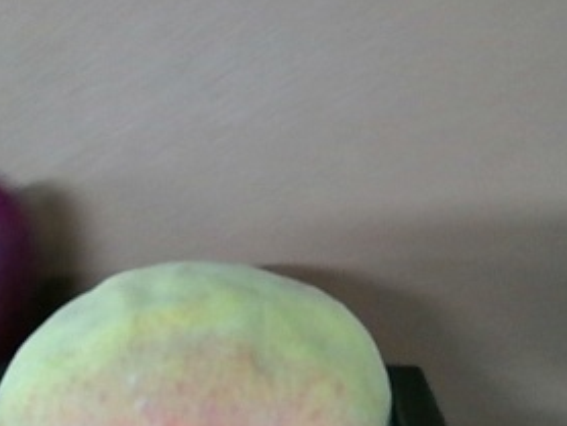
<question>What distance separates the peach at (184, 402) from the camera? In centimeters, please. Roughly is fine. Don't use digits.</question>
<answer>Twelve centimetres.</answer>
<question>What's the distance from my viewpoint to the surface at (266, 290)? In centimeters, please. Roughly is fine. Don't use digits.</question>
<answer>Fourteen centimetres.</answer>
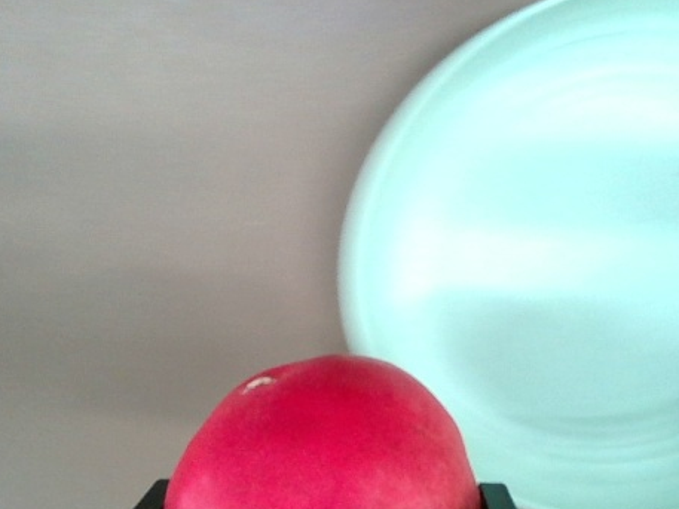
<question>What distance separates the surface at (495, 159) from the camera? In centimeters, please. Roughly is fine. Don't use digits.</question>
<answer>Twenty-four centimetres.</answer>
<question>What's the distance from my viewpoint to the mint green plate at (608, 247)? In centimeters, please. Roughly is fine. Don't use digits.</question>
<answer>Twenty-four centimetres.</answer>
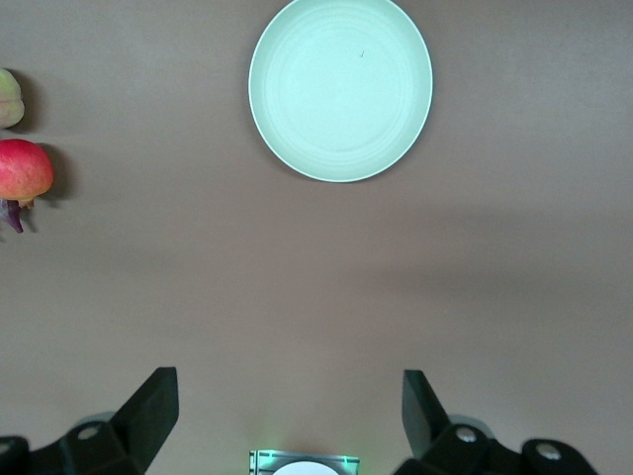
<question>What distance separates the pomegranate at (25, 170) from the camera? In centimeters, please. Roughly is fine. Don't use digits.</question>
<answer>Forty-seven centimetres.</answer>
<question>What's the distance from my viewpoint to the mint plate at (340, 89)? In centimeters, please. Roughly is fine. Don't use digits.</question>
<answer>Forty-nine centimetres.</answer>
